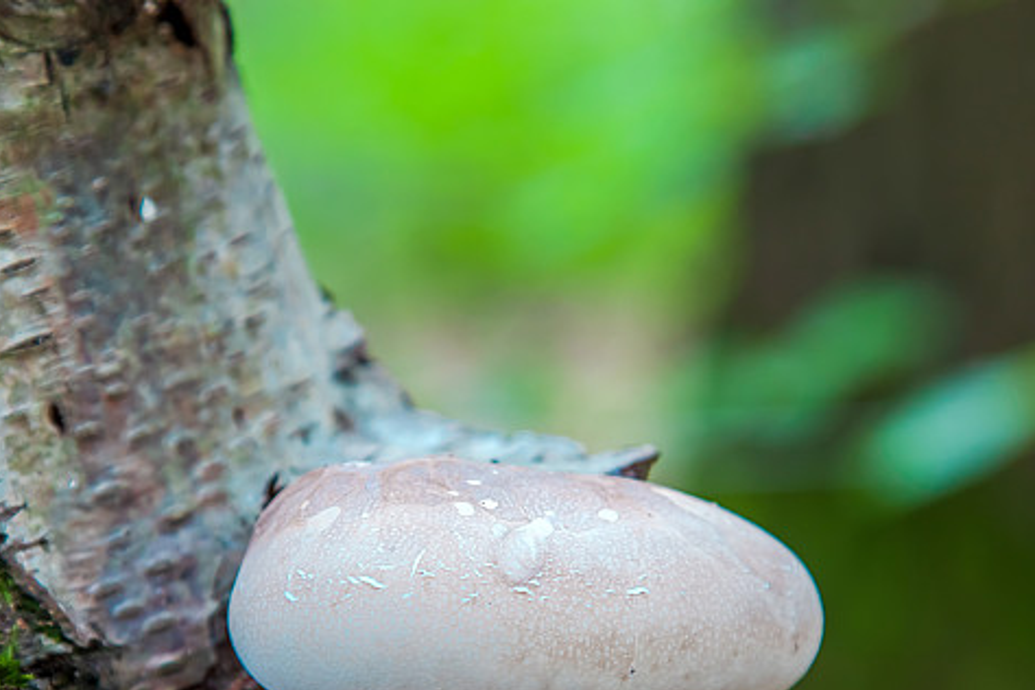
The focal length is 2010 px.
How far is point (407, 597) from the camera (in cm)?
33.6
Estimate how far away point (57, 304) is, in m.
0.361
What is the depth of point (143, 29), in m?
0.369
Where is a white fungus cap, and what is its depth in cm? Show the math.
Position in the image: (516, 597)
Endpoints: (236, 584), (822, 614)
Apparent size = sqrt((822 - 236)**2 + (614 - 584)**2) = 587 px
Actual size ~ 10.0 cm
Distance = focal length * actual size / apparent size = 2010 * 10.0 / 587 = 34.2 cm
